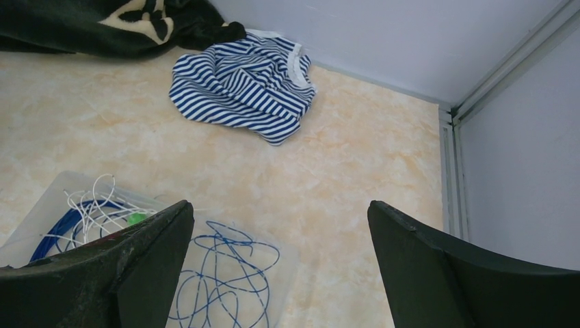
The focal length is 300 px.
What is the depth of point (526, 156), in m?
0.444
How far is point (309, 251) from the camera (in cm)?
40.1
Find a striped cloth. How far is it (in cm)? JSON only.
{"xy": [242, 87], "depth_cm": 45.5}
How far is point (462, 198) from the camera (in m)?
0.540
